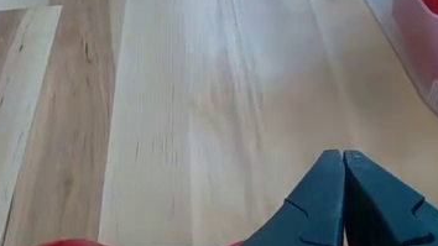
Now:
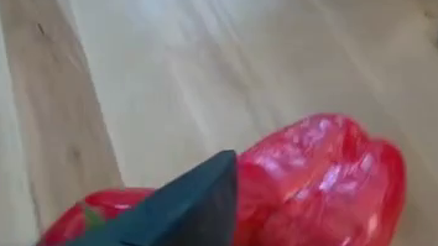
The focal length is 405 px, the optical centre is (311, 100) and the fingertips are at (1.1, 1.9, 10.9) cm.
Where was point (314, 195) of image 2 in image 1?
out of view
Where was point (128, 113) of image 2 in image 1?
[131, 158]
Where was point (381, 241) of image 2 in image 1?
out of view
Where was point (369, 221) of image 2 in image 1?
out of view
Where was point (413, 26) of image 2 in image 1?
[435, 157]
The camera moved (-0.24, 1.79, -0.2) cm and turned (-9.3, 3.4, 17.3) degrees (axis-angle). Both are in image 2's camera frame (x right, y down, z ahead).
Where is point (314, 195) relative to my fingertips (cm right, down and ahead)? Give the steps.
Same point in image 1: out of view, so can't triangulate
Estimated depth: about 13.1 cm
Right of the camera = (x - centre x) * depth / focal length = (314 - 311) * 13.1 / 405 = 0.1 cm
Down from the camera = (y - centre y) * depth / focal length = (195 - 100) * 13.1 / 405 = 3.1 cm
From the fingertips = (right, down, depth) - fingertips = (0.1, 3.1, 13.1) - (1.1, 1.9, 10.9) = (-1.0, 1.2, 2.2) cm
Between the fingers? no
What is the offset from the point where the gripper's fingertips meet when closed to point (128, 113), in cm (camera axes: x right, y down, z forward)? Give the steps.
Same point in image 1: (131, 158)
Lens distortion: small
With the camera's turn undone = (131, 158) rotated by (9.3, -3.4, -17.3) degrees = (122, 148)
Shift in y = 148 - 113 = 35 px
Pixels from centre = 148 - 100 = 48 px
Depth = (focal length * move down - pixels from centre * move ahead) / shift = (405 * 1.79 - 48 * (-0.2)) / 35 = (724.95 - (-9.6)) / 35 = 734.55 / 35 = 21.0 cm
Right of the camera = (x - centre x) * depth / focal length = (128 - 311) * 21.0 / 405 = -9.5 cm
Down from the camera = (y - centre y) * depth / focal length = (113 - 100) * 21.0 / 405 = 0.7 cm
From the fingertips = (right, down, depth) - fingertips = (-9.5, 0.7, 21.0) - (1.1, 1.9, 10.9) = (-10.6, -1.2, 10.1) cm
Between the fingers? no
